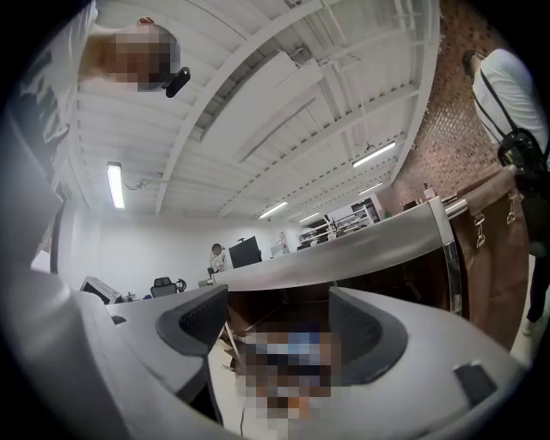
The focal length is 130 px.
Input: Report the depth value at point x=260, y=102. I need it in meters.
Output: 1.093 m.
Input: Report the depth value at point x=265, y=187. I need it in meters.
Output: 3.526 m.
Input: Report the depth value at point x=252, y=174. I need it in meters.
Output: 2.784 m.
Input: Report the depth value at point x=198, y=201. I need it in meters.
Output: 3.061 m.
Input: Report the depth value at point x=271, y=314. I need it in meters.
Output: 0.641 m.
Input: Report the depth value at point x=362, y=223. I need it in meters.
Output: 4.170 m.
